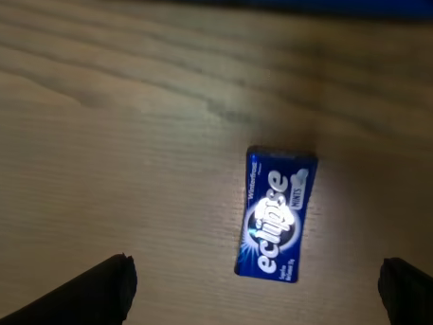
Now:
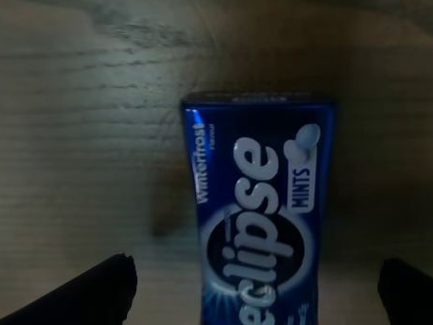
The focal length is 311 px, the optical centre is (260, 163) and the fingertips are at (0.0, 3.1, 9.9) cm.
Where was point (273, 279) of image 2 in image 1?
[278, 242]
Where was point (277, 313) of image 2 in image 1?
[277, 262]
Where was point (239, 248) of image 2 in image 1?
[263, 223]
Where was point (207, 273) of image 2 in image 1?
[245, 234]
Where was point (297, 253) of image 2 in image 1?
[291, 230]
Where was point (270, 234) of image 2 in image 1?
[279, 218]
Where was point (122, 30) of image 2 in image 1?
[221, 112]
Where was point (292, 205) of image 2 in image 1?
[291, 205]
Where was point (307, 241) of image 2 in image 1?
[297, 224]
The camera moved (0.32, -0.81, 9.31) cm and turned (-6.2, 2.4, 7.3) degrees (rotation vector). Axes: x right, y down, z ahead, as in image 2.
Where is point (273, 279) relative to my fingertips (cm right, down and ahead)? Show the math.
Same point in image 1: (278, 242)
Lens distortion: small
Without the rotation = (278, 242) rotated by (6.2, -2.4, -7.3) degrees = (272, 205)
Shift in y = 205 - 279 = -74 px
Pixels from centre = 205 - 163 = 42 px
Depth = (focal length · move down - pixels from centre · move ahead) / shift = (311 · (-0.81) - 42 · 9.31) / (-74) = (-251.91 - 391.02) / (-74) = -642.93 / (-74) = 8.7 cm
Right of the camera = (x - centre x) · depth / focal length = (273 - 260) · 8.7 / 311 = 0.4 cm
Down from the camera = (y - centre y) · depth / focal length = (279 - 163) · 8.7 / 311 = 3.2 cm
Offset = (right, down, depth) - fingertips = (0.4, 3.2, 8.7) - (0.0, 3.1, 9.9) = (0.4, 0.1, -1.2) cm
Between the fingers? yes
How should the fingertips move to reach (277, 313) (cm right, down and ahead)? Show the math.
Same point in image 1: (277, 262)
Lens distortion: small
Without the rotation = (277, 262) rotated by (6.2, -2.4, -7.3) degrees = (274, 224)
Shift in y = 224 - 313 = -89 px
Pixels from centre = 224 - 163 = 61 px
Depth = (focal length · move down - pixels from centre · move ahead) / shift = (311 · (-0.81) - 61 · 9.31) / (-89) = (-251.91 - 567.91) / (-89) = -819.82 / (-89) = 9.2 cm
Right of the camera = (x - centre x) · depth / focal length = (277 - 260) · 9.2 / 311 = 0.5 cm
Down from the camera = (y - centre y) · depth / focal length = (313 - 163) · 9.2 / 311 = 4.4 cm
Offset = (right, down, depth) - fingertips = (0.5, 4.4, 9.2) - (0.0, 3.1, 9.9) = (0.5, 1.3, -0.7) cm
Between the fingers? yes
